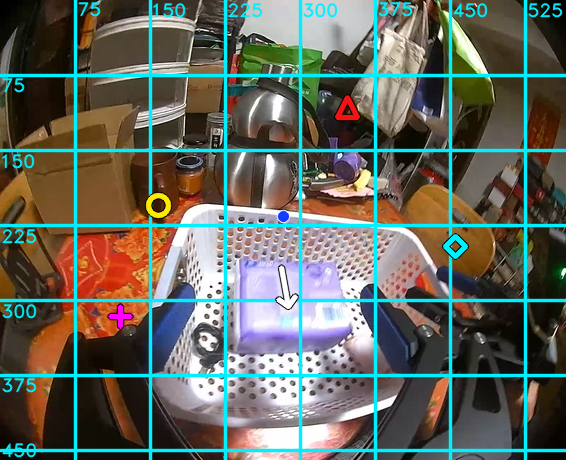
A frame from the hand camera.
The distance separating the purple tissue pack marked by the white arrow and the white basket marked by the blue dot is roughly 10.1 centimetres.
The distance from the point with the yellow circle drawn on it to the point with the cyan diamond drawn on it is 89.7 centimetres.
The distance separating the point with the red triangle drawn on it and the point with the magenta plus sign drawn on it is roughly 119.8 centimetres.
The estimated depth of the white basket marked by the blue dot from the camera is 24.9 centimetres.
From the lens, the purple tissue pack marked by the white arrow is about 20.2 centimetres away.
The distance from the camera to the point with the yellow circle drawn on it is 34.7 centimetres.
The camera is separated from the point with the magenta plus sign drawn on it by 21.5 centimetres.
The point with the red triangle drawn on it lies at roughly 97.3 centimetres from the camera.
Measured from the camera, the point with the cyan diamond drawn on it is 58.6 centimetres away.
